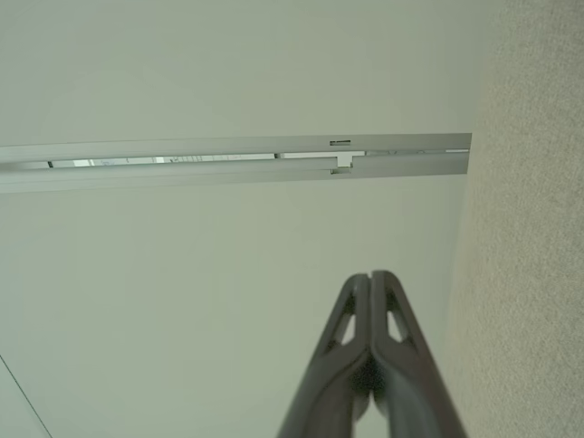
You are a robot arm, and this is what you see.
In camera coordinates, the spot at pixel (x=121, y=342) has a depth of 899 millimeters.
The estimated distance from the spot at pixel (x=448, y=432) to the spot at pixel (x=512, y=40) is 312 millimeters.
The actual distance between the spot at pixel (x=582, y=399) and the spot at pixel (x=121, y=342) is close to 853 millimeters.
